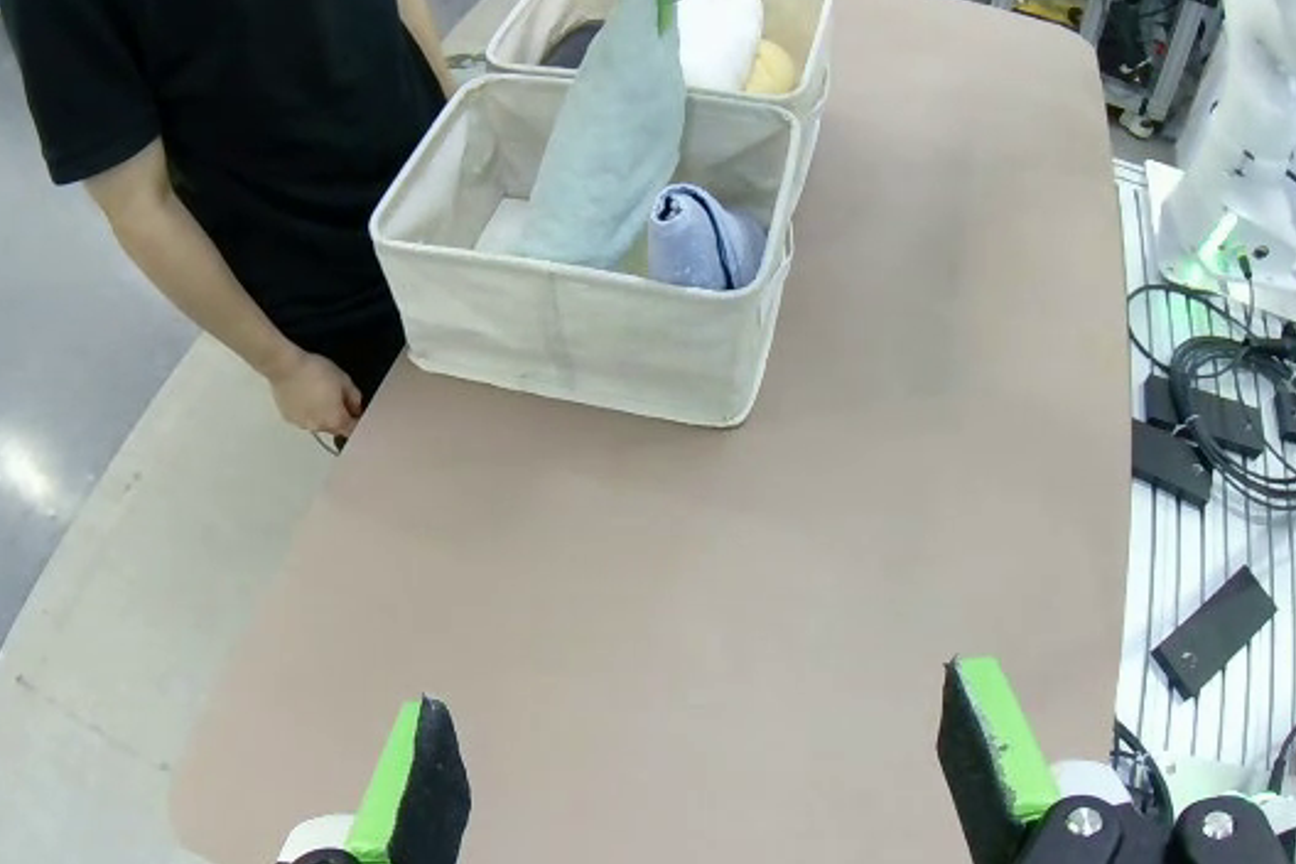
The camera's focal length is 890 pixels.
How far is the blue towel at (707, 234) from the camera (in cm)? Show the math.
Real size ≈ 5.9 cm
Opposite edges: (694, 286), (716, 201)
Size in the image = √((716 - 694)² + (286 - 201)²) = 88 px
Depth = focal length · real size / size in the image = 890 · 5.9 / 88 = 59.7 cm
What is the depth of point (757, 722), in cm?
54.2
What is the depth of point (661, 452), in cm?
65.4
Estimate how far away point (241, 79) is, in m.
0.67
